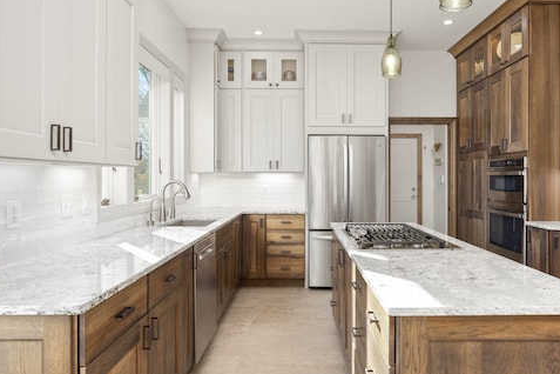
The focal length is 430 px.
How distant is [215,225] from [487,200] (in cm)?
286

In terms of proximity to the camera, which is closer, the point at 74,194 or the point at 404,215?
the point at 74,194

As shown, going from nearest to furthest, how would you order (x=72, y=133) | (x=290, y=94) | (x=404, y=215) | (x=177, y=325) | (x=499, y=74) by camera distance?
(x=72, y=133) < (x=177, y=325) < (x=499, y=74) < (x=290, y=94) < (x=404, y=215)

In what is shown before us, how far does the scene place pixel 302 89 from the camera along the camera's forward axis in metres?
5.14

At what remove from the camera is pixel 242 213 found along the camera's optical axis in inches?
193

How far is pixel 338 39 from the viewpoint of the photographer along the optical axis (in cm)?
475

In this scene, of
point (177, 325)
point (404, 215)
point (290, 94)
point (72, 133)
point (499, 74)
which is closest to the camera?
point (72, 133)

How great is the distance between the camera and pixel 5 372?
4.24ft

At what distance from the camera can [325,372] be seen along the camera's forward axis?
2.76m

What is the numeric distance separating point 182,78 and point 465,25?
3081 millimetres

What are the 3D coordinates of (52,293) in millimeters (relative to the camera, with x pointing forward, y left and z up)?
(1411, 721, -338)

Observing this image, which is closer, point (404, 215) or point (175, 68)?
point (175, 68)

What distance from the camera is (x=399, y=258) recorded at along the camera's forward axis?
1.99 metres

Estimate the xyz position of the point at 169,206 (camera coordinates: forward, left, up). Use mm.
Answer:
(4115, 1037, -182)

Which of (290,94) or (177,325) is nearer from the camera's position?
(177,325)

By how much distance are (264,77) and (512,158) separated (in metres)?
2.93

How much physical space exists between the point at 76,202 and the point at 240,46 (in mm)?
3258

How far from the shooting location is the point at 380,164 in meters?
4.69

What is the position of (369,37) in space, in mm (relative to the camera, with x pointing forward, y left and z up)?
(4716, -1006, 1683)

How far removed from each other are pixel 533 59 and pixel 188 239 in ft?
10.6

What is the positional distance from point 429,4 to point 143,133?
288 cm

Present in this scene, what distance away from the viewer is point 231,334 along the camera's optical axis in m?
3.46

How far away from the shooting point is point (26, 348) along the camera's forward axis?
129 cm
